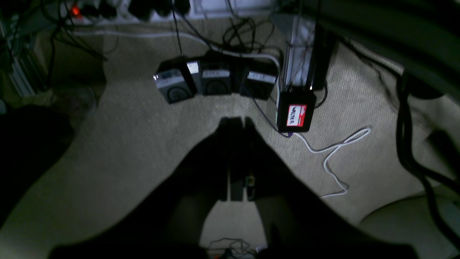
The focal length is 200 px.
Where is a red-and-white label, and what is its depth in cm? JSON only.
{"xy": [296, 114], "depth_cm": 57.8}
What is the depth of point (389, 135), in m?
0.717
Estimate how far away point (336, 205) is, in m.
1.002
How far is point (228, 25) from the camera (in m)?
0.521
